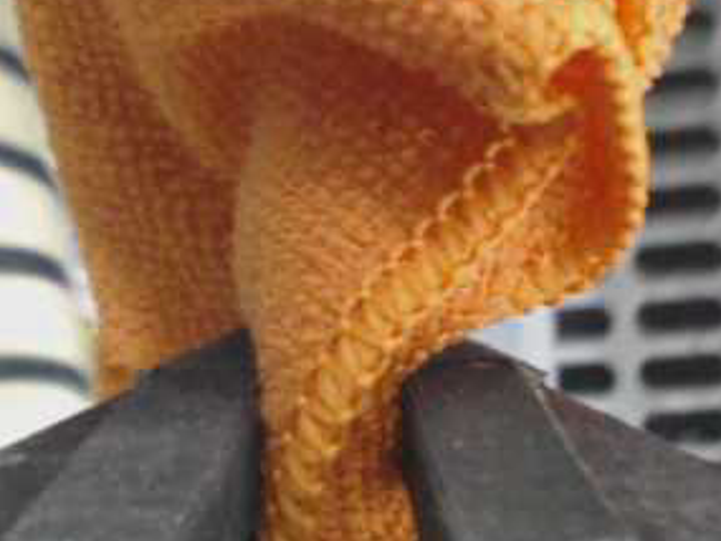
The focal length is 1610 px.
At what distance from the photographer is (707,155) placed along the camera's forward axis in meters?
0.368

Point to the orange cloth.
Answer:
(355, 61)

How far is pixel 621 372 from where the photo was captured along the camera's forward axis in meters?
0.373

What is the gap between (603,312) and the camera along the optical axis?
14.74 inches

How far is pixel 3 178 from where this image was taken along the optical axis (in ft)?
0.939

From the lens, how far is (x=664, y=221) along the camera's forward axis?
0.368m

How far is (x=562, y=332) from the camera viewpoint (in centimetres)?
37.5

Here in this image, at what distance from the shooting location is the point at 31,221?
0.949ft

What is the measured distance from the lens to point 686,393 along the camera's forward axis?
0.376m
